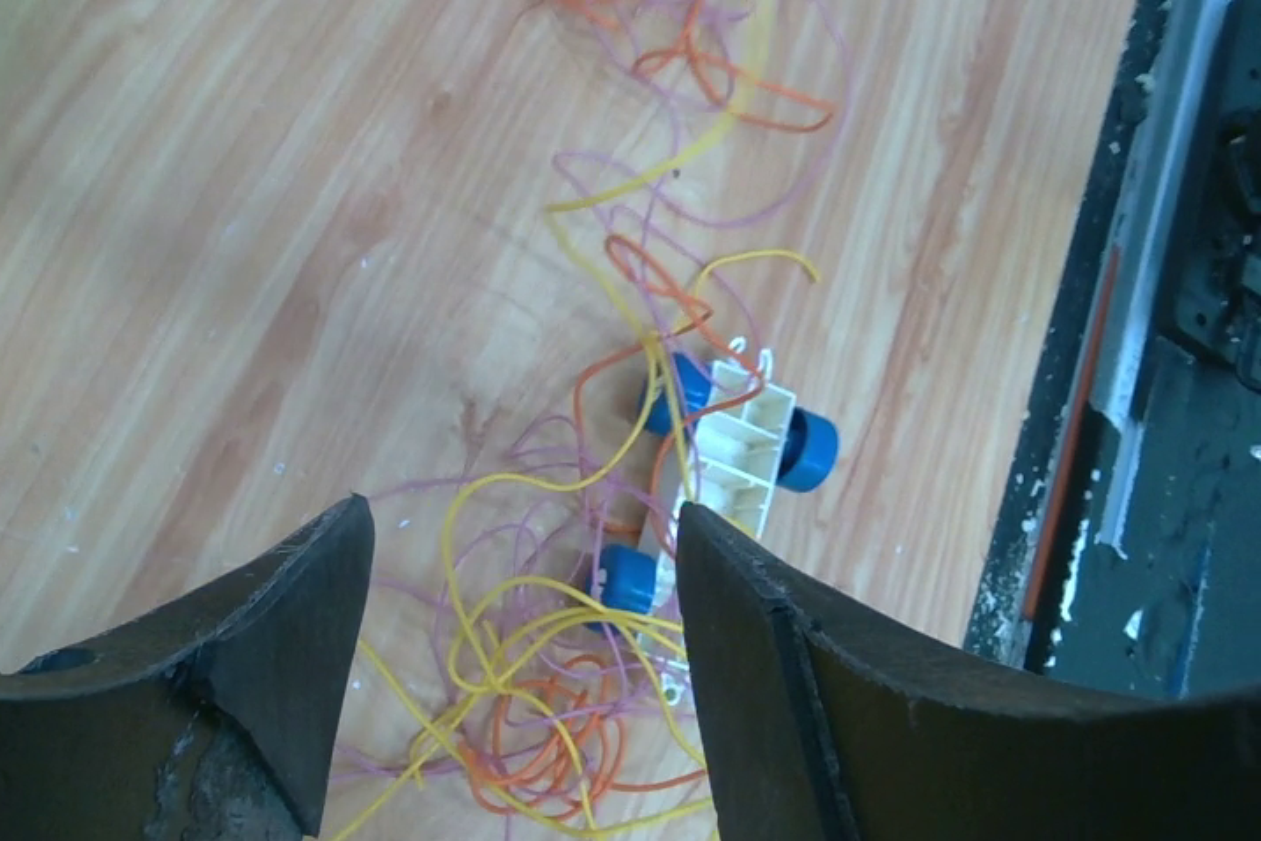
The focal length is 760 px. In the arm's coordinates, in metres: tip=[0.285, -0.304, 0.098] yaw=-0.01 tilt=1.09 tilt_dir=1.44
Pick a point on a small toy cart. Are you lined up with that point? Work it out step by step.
Small toy cart: at (732, 449)
Spot straight below the gripper: (452, 536)
Offset right in the image ≈ 0.087 m
Offset up in the image ≈ 0.029 m
Image right, in the arm's axes = (cos(yaw), sin(yaw)) = (cos(-0.01), sin(-0.01)) = (1.000, -0.010)
Image up, in the arm's axes = (-sin(yaw), cos(yaw)) = (0.010, 1.000)
Move = offset right × image right + offset up × image up = 0.087 × (1.000, -0.010) + 0.029 × (0.010, 1.000) = (0.087, 0.028) m
Target = tip + move = (0.285, -0.304) + (0.087, 0.028) = (0.372, -0.276) m
Distance to move = √(0.087² + 0.028²) = 0.091 m
Lined up (within 0.02 m)? 0.091 ≥ 0.02, so no
